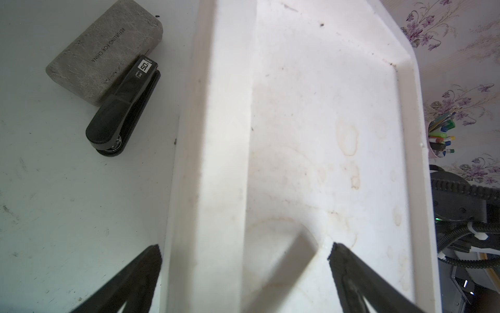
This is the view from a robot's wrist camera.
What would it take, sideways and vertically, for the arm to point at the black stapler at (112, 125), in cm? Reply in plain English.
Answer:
17.2 centimetres left and 1.8 centimetres up, roughly.
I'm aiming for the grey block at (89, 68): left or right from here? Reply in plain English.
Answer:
For the grey block at (89, 68), it's left.
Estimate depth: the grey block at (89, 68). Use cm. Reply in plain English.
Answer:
Estimated at 24.1 centimetres.
